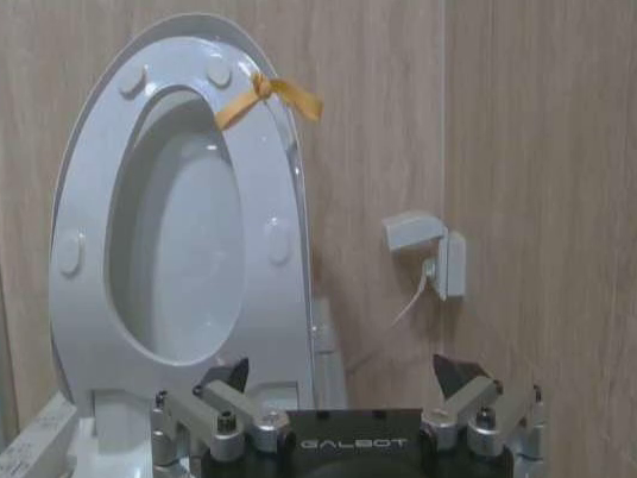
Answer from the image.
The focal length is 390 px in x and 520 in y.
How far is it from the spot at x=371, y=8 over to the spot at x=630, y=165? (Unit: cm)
about 63.1 cm

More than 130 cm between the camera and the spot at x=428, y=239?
no

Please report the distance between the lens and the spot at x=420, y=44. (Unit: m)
about 0.857 m

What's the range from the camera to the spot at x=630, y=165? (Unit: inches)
about 13.5 in

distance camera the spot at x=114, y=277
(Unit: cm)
about 55.3 cm

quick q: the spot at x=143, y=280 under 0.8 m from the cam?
yes

